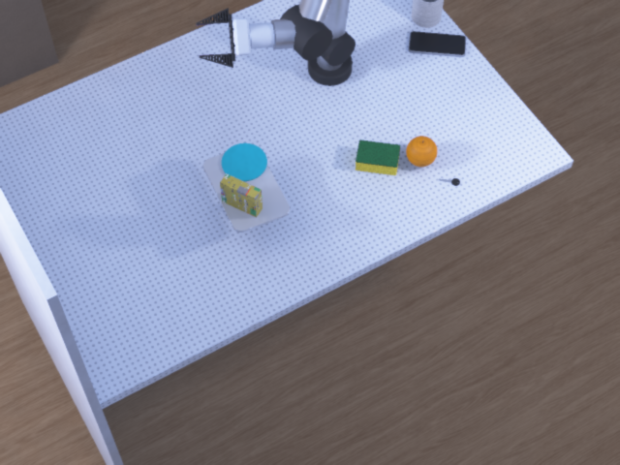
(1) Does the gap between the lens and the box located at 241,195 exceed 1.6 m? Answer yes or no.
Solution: yes
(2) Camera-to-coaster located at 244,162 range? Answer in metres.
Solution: 2.62 m
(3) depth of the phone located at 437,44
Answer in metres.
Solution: 2.92 m
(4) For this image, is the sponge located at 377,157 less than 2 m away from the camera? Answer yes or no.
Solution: no
